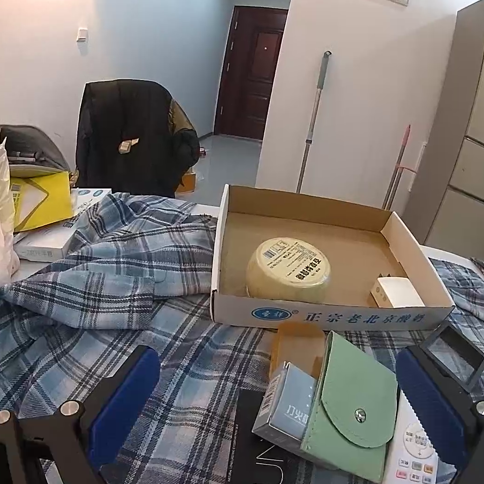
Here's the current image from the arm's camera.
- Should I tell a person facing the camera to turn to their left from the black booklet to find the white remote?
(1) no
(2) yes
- 2
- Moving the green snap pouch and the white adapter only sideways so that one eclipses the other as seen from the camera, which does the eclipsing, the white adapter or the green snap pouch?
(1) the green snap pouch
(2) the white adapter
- 1
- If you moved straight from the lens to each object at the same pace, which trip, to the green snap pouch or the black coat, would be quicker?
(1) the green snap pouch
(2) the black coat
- 1
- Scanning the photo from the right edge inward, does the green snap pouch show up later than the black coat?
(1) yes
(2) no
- 2
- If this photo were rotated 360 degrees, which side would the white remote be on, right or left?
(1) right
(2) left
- 1
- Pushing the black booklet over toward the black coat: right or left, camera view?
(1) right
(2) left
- 2
